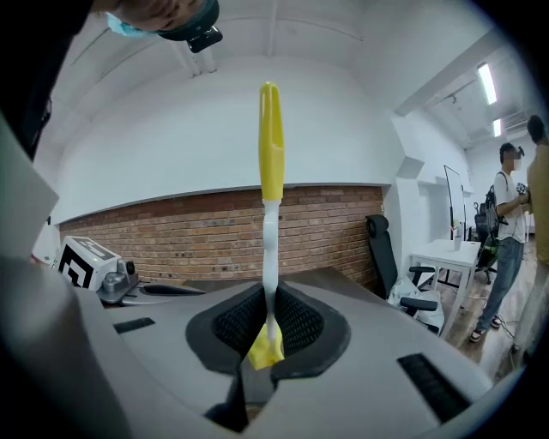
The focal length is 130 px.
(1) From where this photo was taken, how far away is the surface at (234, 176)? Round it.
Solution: 82 cm
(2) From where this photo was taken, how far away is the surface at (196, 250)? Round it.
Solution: 92 cm
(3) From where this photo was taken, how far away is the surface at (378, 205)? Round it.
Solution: 108 cm
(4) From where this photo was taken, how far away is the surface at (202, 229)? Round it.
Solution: 93 cm
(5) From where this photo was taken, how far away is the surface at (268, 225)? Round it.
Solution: 9 cm
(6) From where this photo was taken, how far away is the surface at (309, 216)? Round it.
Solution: 101 cm
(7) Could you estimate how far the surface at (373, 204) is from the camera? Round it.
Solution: 107 cm
